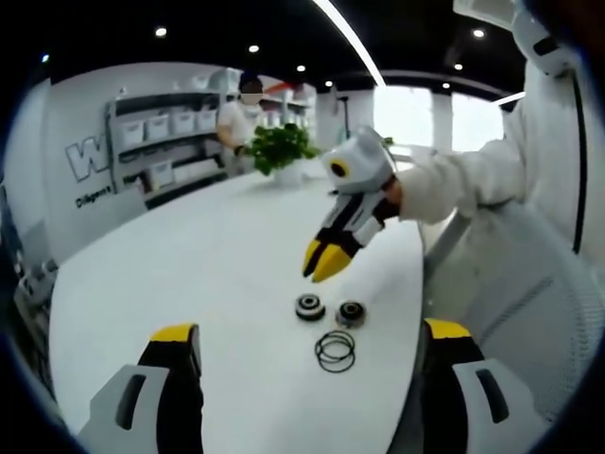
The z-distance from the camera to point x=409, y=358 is 19 centimeters.
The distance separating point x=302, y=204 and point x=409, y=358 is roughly 58 centimeters.
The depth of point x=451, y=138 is 366 centimeters.
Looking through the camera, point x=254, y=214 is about 64 centimeters away.
